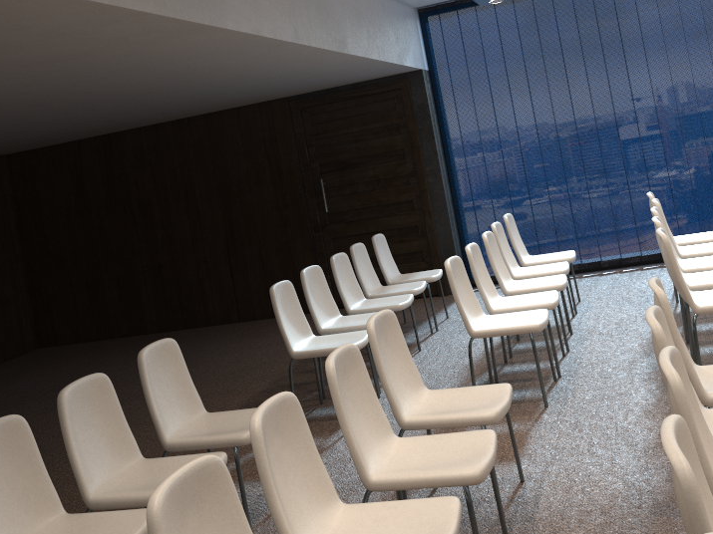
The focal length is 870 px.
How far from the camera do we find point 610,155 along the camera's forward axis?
902 centimetres

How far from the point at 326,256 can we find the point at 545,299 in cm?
428

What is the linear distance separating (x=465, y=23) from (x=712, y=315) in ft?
13.9

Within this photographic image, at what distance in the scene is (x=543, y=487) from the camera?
13.6ft

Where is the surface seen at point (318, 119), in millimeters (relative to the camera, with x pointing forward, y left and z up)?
(9733, 428, 1662)

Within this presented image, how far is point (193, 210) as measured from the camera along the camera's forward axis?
406 inches

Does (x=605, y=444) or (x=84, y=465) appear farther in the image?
(x=605, y=444)

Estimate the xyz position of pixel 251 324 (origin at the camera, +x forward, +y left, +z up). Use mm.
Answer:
(10107, 1178, -625)

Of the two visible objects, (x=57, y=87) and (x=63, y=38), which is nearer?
(x=63, y=38)

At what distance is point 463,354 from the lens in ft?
22.6

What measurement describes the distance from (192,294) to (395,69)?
3721 millimetres

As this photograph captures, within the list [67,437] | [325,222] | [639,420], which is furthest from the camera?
[325,222]

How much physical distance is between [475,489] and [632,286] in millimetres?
4529

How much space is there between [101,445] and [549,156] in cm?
646

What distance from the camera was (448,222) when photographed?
945 centimetres

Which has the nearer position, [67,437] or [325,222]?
[67,437]

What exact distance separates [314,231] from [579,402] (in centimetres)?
515

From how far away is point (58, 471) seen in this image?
584cm

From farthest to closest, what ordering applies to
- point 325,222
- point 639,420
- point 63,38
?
1. point 325,222
2. point 639,420
3. point 63,38

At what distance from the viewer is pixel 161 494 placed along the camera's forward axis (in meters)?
2.25

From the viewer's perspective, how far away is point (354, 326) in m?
6.25

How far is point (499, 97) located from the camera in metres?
9.26

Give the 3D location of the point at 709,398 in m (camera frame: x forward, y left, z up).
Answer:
(3.46, -1.36, -0.50)
